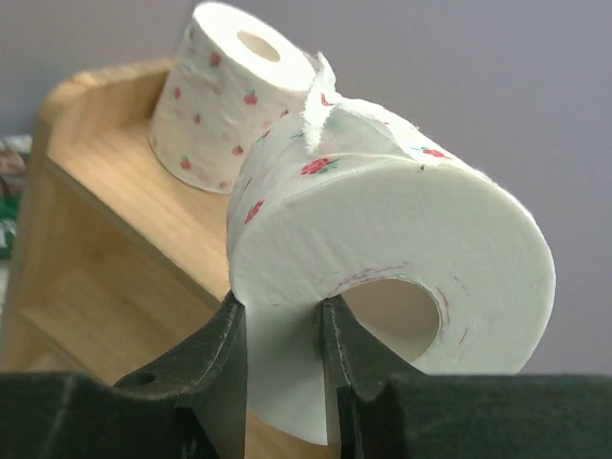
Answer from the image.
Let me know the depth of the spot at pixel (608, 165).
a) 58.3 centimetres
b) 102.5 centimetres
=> a) 58.3 centimetres
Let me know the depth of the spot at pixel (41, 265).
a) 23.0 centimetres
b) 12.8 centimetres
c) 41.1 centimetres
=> c) 41.1 centimetres
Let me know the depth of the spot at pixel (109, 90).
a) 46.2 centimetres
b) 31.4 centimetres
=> b) 31.4 centimetres
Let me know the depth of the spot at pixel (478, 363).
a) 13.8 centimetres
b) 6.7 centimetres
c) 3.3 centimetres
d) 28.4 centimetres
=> a) 13.8 centimetres
